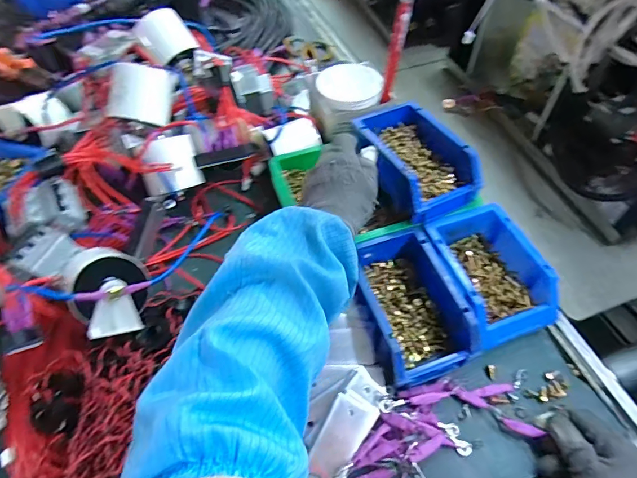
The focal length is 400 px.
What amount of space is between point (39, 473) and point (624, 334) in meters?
0.901

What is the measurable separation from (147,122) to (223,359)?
16.78 inches

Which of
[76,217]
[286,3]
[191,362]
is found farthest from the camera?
[286,3]

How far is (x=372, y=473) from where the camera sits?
0.395 metres

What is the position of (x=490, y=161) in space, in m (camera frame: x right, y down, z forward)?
(0.291, -0.132, 0.687)

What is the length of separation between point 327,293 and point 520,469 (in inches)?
10.79

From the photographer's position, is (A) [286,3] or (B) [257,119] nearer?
(B) [257,119]

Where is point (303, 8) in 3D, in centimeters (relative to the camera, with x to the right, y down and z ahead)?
(-3.8, -59.2, 104.2)

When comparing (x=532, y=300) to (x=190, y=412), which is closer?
(x=190, y=412)

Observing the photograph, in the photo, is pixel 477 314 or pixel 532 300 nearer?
pixel 477 314

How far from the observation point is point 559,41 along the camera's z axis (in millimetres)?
606

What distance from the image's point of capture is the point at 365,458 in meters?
0.397

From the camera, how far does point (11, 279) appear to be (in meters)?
0.462

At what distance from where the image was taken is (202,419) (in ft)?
0.730

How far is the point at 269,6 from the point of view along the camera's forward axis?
940 millimetres

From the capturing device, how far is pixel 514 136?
70.5 centimetres

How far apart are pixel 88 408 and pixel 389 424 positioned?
29.3cm

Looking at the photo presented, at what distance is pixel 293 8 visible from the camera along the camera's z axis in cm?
104.5

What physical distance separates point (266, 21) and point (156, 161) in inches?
21.63

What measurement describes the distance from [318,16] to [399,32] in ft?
1.862

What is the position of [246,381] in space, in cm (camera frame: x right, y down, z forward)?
(-4.4, 8.8, 24.8)

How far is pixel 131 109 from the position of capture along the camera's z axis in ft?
1.799

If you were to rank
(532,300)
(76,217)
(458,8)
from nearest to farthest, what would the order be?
(532,300) → (76,217) → (458,8)
